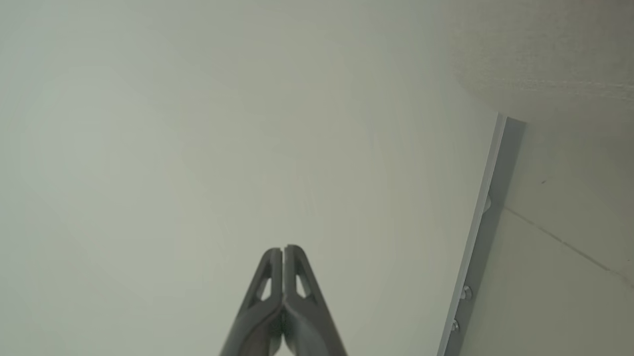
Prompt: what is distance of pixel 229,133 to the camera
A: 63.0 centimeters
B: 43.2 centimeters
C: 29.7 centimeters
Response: A

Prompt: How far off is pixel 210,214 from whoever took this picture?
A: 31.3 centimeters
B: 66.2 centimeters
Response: B

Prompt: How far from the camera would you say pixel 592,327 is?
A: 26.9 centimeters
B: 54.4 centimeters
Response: B

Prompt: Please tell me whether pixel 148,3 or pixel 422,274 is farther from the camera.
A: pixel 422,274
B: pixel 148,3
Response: A

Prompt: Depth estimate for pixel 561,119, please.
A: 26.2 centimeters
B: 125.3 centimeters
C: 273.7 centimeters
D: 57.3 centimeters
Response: A

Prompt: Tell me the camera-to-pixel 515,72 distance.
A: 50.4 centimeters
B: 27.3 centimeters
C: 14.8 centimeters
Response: B

